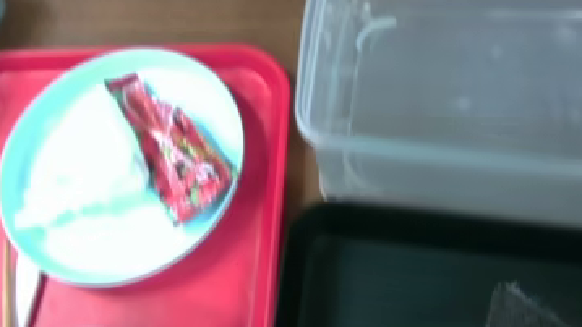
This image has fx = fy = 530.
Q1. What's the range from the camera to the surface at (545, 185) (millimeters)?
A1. 262 millimeters.

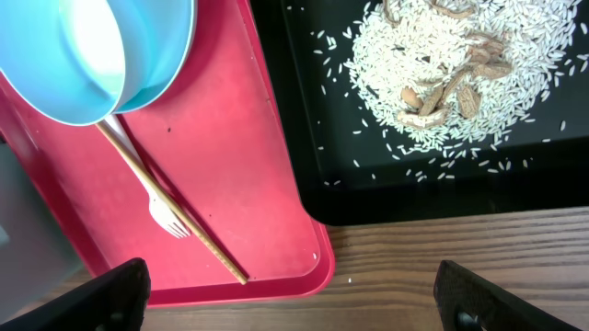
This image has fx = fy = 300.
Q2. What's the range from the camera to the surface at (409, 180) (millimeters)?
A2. 237 millimeters.

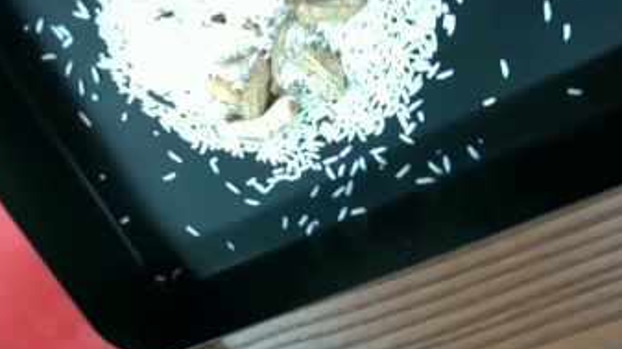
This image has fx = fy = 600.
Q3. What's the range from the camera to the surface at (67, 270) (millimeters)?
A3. 229 millimeters.

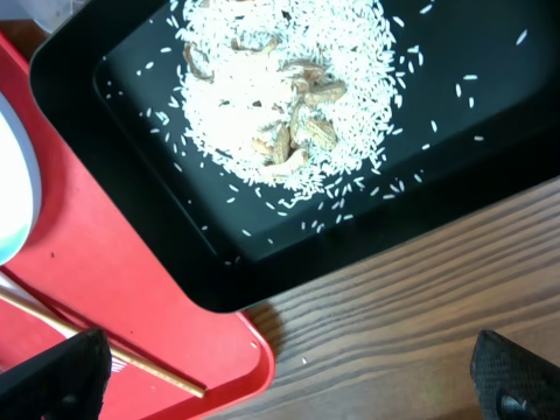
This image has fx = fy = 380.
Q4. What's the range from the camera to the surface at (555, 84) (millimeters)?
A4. 192 millimeters.

